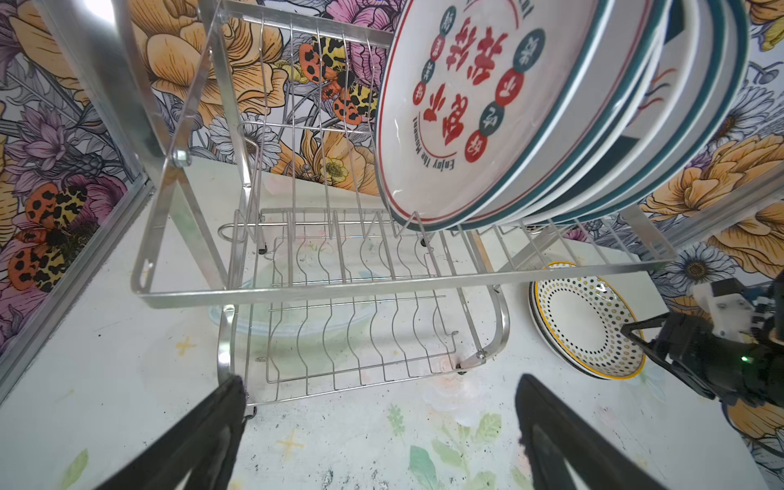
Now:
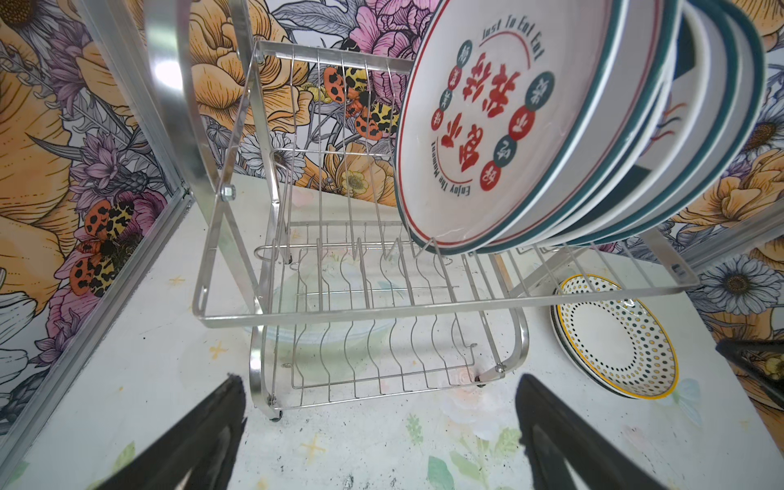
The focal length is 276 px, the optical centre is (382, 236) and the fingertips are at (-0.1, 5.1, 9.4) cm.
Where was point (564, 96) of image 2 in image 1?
[555, 54]
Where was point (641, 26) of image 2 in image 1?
out of view
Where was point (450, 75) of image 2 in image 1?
[432, 45]
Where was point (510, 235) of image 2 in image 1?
[494, 209]
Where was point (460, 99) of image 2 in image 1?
[443, 69]
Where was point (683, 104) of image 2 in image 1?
[672, 69]
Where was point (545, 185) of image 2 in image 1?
[532, 152]
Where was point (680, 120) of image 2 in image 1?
[668, 86]
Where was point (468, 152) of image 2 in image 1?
[452, 123]
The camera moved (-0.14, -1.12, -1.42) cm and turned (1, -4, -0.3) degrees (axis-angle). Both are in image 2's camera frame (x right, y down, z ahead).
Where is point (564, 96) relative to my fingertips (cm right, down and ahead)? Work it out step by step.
Match in image 1: (555, 54)
Lens distortion: small
With the camera's turn undone = (555, 54) rotated by (-1, 4, 0.3) degrees = (582, 53)
Disparity in y = 53 − 96 = -43 px
Pixels from centre = 53 − 236 = -183 px
Depth = (focal length × move down − pixels from centre × move ahead) ÷ disparity = (276 × (-1.12) − (-183) × (-1.42)) ÷ (-43) = (-309.12 − 259.86) ÷ (-43) = -568.98 ÷ (-43) = 13.2 cm
Right of the camera ≈ 8.7 cm
Down from the camera ≈ -6.3 cm
From the fingertips = (right, down, depth) − fingertips = (8.7, -6.3, 13.2) − (-0.1, 5.1, 9.4) = (8.8, -11.4, 3.8) cm
Between the fingers? no
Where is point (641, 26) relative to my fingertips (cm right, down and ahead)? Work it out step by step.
Match in image 1: out of view, so can't triangulate
Depth by eye ≈ 11.6 cm
Right of the camera ≈ 10.9 cm
Down from the camera ≈ -8.2 cm
From the fingertips = (right, down, depth) − fingertips = (10.9, -8.2, 11.6) − (-0.1, 5.1, 9.4) = (11.0, -13.3, 2.2) cm
Between the fingers? no
